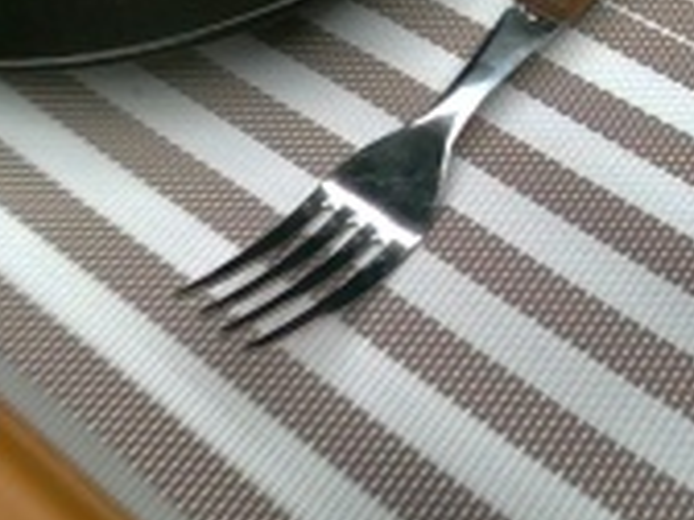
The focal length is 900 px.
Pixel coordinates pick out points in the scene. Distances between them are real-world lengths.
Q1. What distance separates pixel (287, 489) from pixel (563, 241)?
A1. 73 mm.

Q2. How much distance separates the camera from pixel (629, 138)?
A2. 194 mm.

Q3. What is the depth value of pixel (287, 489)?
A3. 163 mm.

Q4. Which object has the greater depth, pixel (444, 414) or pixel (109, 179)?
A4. Pixel (109, 179).

